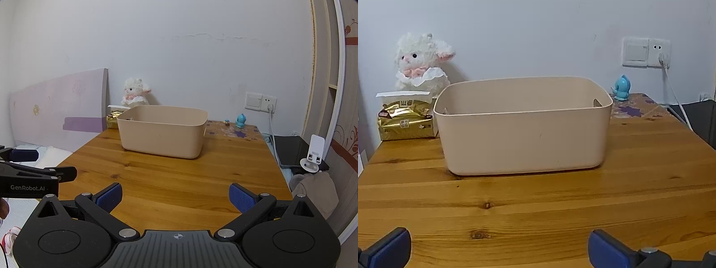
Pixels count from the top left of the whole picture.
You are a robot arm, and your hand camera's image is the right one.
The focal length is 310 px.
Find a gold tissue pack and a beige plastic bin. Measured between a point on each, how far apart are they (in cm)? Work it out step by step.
Gold tissue pack: at (406, 122), depth ≈ 67.0 cm
Beige plastic bin: at (523, 124), depth ≈ 46.4 cm
Offset in the image plane ≈ 24.8 cm
Depth offset = 67.0 − 46.4 = 20.6 cm
Distance = √(offset in the image plane² + depth offset²) = √(24.8² + 20.6²) = 32.2 cm
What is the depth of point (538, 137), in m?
0.477
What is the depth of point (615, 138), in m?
0.624
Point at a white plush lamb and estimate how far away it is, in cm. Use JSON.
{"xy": [421, 62], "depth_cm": 72.8}
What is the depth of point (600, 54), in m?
0.846
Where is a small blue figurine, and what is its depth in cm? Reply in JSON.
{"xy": [622, 87], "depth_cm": 81.8}
